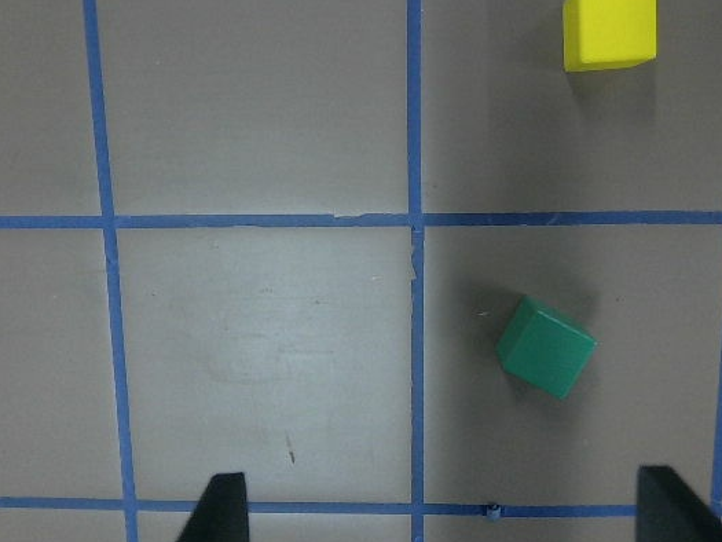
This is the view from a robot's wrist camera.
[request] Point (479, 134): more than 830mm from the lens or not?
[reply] No.
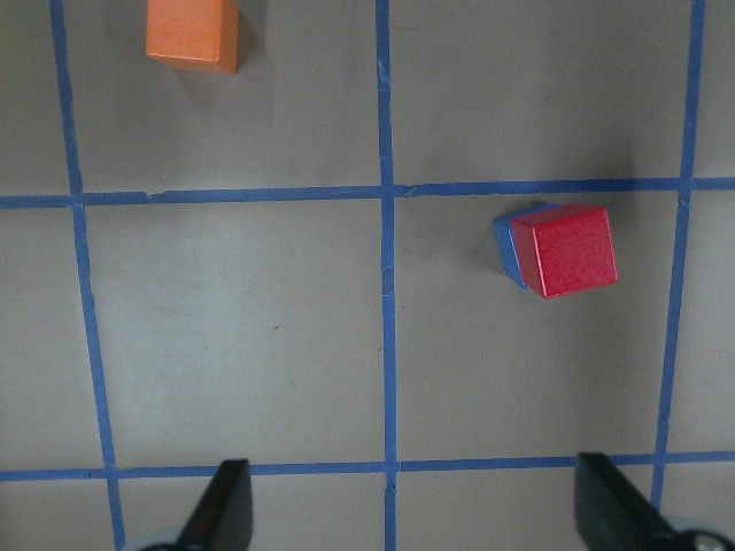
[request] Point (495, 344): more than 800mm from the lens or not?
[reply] No.
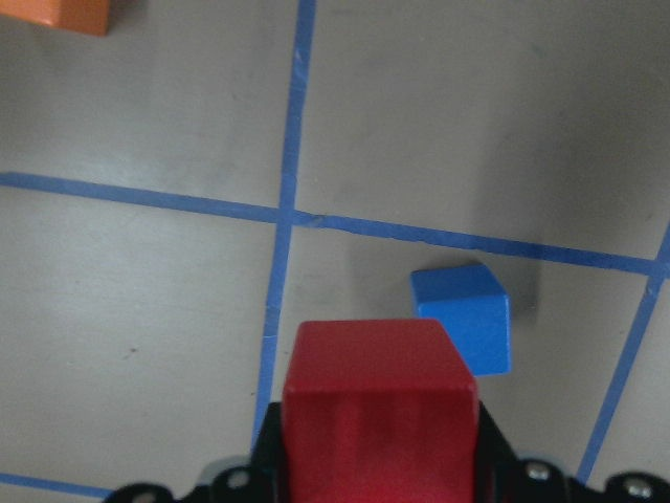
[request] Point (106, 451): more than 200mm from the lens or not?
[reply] Yes.
